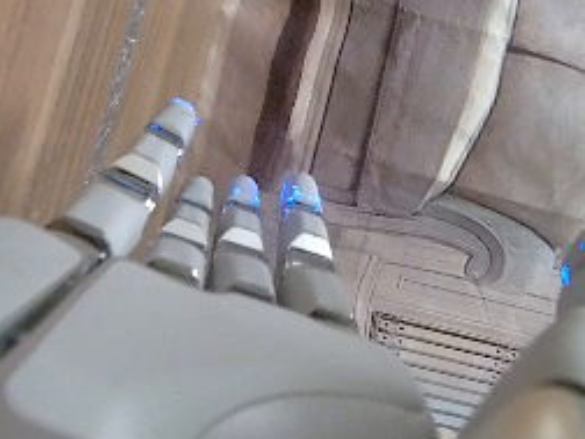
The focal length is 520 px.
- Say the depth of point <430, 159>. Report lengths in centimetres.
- ~53.1 cm
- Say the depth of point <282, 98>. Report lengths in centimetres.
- ~54.2 cm
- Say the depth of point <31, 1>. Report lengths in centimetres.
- ~18.9 cm
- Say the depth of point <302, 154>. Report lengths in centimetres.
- ~53.5 cm
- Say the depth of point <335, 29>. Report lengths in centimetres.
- ~53.9 cm
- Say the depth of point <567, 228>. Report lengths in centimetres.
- ~57.0 cm
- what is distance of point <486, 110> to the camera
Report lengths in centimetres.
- ~52.3 cm
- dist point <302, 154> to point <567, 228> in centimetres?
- ~30.3 cm
